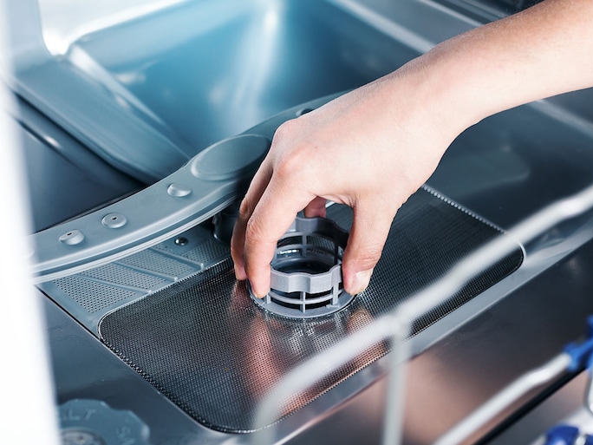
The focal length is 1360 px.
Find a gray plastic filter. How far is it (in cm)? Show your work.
Pixel: (308, 271)
Opposite edges: (292, 317), (325, 219)
Size in the image = √((325 − 292)² + (317 − 219)²) = 103 px
Real size ≈ 7.7 cm
Depth = focal length × real size ÷ size in the image = 1360 × 7.7 ÷ 103 = 101.7 cm
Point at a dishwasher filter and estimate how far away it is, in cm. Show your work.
Pixel: (264, 344)
Opposite edges: (140, 372), (514, 244)
Size in the image = √((514 − 140)² + (372 − 244)²) = 395 px
Real size ≈ 28.7 cm
Depth = focal length × real size ÷ size in the image = 1360 × 28.7 ÷ 395 = 98.8 cm
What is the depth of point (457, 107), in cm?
91.6
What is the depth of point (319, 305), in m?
1.003
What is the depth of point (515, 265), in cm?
104.7
